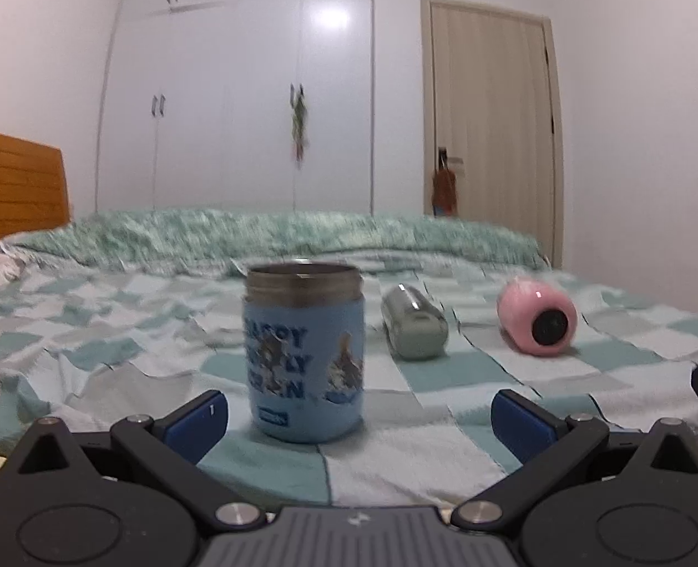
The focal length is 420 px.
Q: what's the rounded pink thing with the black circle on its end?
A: a pink cylindrical object lying on its side, not sure exactly what
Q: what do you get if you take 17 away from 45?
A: 45 minus 17 is 28.
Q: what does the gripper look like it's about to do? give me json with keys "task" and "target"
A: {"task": "pick up", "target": "blue container with a metal rim"}
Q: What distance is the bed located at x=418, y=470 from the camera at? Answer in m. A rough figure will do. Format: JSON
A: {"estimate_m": 0.2}
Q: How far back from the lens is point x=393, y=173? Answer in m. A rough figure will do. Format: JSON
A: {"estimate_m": 2.3}
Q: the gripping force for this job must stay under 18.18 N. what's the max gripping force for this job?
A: the gripping force has to stay under 18.18 N.
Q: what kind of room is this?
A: a bedroom
